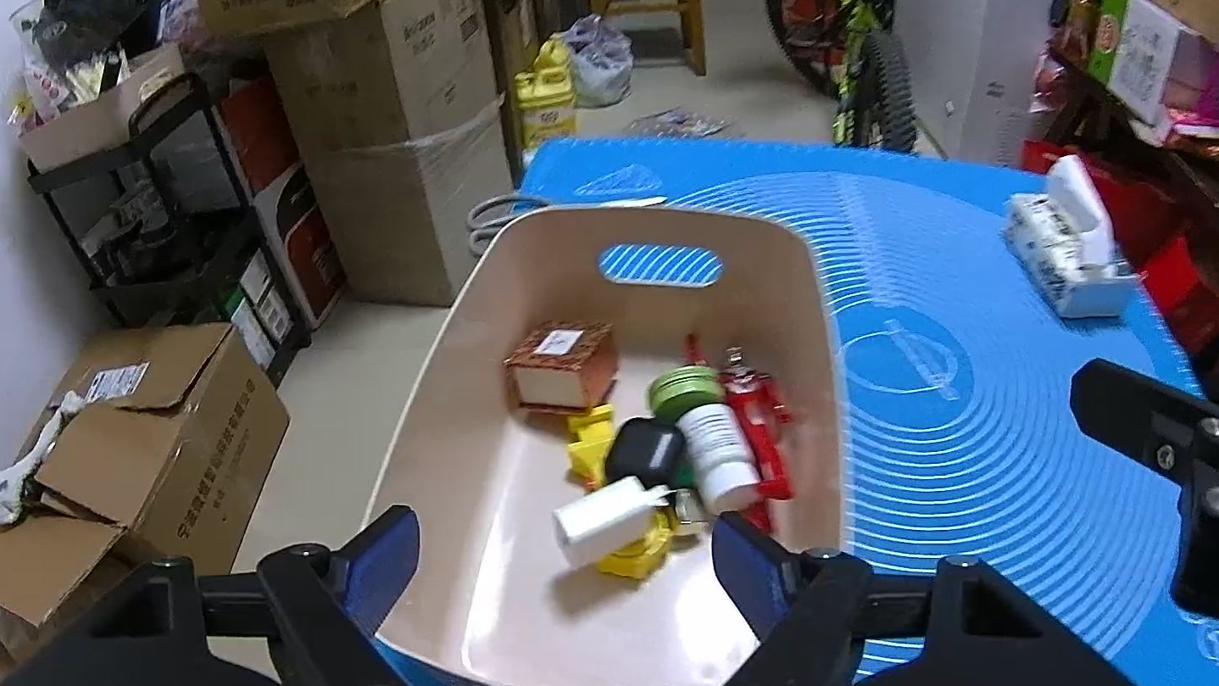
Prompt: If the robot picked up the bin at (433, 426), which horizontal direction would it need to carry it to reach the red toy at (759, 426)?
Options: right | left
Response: right

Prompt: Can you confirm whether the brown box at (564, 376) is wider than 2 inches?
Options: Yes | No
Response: Yes

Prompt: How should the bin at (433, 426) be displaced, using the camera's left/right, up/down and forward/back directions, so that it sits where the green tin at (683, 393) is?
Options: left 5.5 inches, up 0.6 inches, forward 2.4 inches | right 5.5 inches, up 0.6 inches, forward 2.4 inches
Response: right 5.5 inches, up 0.6 inches, forward 2.4 inches

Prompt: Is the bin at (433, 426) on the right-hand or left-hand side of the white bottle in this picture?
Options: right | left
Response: left

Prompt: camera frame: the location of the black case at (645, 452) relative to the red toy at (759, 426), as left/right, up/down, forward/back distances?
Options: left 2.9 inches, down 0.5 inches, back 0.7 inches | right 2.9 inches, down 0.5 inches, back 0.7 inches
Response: left 2.9 inches, down 0.5 inches, back 0.7 inches

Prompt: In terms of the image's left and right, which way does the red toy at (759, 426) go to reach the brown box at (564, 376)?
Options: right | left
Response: left

